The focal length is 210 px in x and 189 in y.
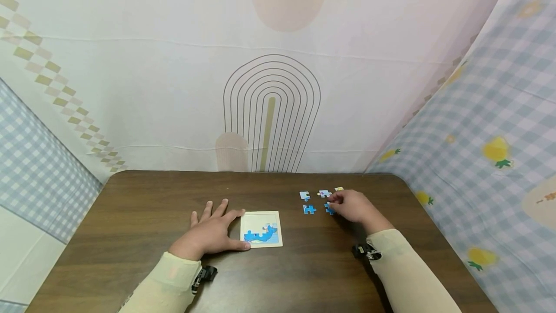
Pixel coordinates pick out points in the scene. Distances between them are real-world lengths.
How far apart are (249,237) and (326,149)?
365 mm

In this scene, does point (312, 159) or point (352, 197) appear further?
point (312, 159)

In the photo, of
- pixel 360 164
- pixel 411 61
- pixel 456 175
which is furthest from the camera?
pixel 360 164

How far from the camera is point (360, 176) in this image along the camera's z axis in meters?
0.794

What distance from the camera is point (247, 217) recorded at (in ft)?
1.925

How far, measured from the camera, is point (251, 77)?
46.5 cm

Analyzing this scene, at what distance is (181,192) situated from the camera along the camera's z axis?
0.621m

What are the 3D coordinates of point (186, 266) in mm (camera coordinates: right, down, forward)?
(-166, 225, 385)

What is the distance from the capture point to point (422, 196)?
72.8cm

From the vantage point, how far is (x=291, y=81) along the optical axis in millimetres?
480

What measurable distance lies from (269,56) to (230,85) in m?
0.111

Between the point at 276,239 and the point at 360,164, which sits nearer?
the point at 276,239

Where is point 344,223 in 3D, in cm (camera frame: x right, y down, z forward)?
(20.1, 21.8, 61.3)

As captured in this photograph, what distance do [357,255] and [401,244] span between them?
0.444 ft

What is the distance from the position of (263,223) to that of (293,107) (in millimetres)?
359

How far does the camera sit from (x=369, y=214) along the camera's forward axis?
0.496 metres

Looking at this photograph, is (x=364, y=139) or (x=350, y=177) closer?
(x=364, y=139)

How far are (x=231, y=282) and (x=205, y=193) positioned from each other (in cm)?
27.7

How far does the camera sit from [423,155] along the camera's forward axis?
71.5 cm

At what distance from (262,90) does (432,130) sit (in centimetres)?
56.5

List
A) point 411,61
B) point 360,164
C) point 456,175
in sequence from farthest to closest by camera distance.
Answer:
point 360,164 → point 456,175 → point 411,61

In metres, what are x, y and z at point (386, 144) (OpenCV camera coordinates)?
(0.364, -0.045, 0.684)

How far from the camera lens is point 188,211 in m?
0.575
